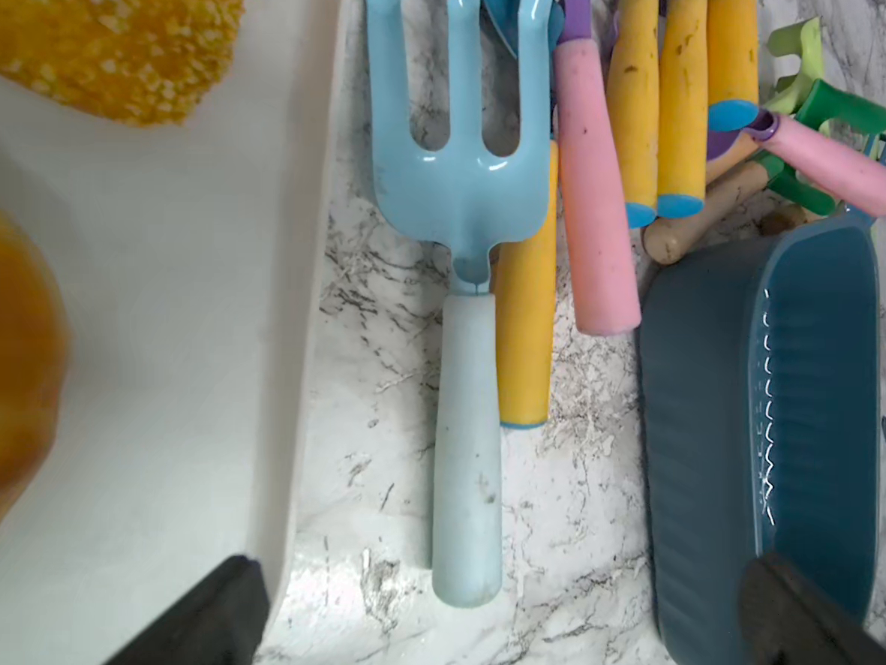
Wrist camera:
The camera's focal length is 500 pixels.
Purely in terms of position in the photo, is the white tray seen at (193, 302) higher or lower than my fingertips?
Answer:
The white tray seen at (193, 302) is higher in the photo.
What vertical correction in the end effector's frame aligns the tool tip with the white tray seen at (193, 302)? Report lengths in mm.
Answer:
The gripper should go 26 millimeters up.
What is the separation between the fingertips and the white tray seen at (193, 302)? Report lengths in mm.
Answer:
It's 100 millimeters.
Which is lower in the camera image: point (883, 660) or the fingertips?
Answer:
In the camera image, point (883, 660) appears lower than the fingertips.
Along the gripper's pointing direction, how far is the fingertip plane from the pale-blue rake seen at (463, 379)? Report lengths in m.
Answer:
I'd say 0.077 meters.
